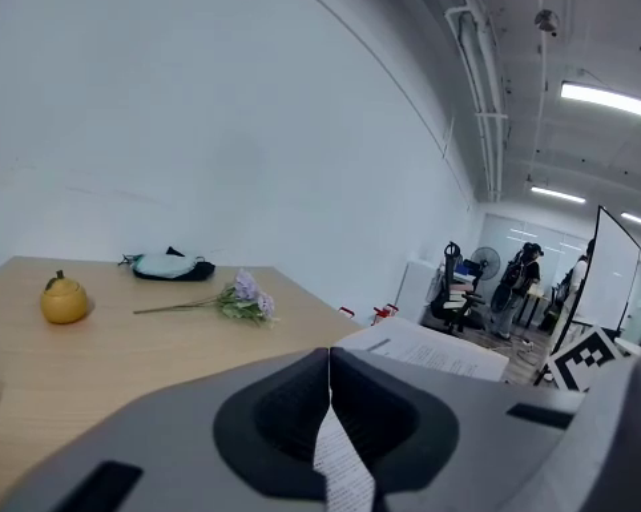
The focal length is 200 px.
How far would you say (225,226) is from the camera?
717 mm

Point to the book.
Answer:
(454,354)

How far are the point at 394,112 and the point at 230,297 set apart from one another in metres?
1.527

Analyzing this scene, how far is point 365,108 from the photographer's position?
1.001 meters

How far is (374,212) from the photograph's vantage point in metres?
1.327

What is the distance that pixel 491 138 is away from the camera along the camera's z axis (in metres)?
2.008

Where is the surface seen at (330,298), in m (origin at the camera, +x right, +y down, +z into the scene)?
(0.064, 0.275, 1.272)

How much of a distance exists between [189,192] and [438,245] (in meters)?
2.870

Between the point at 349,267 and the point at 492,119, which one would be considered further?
the point at 492,119

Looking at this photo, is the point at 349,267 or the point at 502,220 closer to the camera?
the point at 349,267

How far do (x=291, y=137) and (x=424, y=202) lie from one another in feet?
5.339

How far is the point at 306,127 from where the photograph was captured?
81.0cm

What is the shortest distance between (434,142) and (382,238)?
49.96 inches

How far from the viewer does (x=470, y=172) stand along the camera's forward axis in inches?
120.21

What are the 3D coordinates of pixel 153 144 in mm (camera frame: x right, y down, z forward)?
(-519, -343, 468)

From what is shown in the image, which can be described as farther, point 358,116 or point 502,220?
point 502,220

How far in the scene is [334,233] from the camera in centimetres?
112.5

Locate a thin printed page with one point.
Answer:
(343, 479)

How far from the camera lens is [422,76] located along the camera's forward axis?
1310 mm
